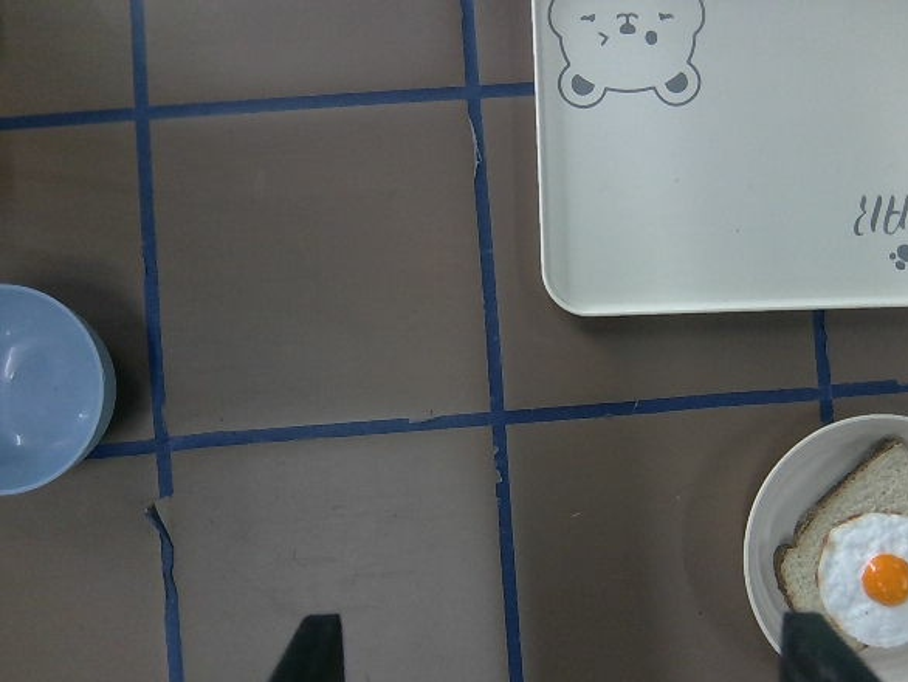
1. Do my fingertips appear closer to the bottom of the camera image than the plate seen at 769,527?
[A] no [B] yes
B
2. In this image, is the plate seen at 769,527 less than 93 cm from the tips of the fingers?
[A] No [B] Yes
B
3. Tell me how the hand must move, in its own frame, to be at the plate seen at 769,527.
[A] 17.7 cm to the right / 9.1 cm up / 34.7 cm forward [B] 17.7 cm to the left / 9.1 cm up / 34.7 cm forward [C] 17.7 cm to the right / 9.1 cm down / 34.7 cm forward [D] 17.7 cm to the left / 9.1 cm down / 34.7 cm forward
C
